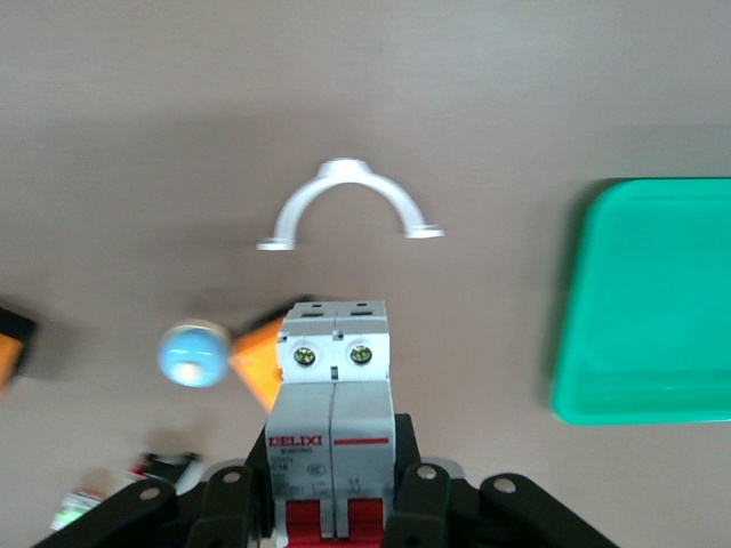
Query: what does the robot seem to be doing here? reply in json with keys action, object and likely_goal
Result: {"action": "holding", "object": "circuit breaker", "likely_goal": "unclear, possibly moving it to another spot such as the tray"}
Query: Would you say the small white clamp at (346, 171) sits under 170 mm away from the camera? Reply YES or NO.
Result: NO
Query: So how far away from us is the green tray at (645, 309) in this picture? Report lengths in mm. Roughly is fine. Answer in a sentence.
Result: I'd say 448 mm.
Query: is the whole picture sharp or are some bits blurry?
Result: a bit blurry, especially lower left
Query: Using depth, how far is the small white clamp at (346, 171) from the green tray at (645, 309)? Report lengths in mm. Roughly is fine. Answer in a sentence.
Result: I'd say 336 mm.
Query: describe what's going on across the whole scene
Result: a black gripper at the bottom holds a white and grey delixi circuit breaker with red parts over a plain greyish surface. a white arch-shaped piece lies just beyond it, and a green tray sits on the right. on the left are a round blue item, some orange and black objects and a few other small blurry things.
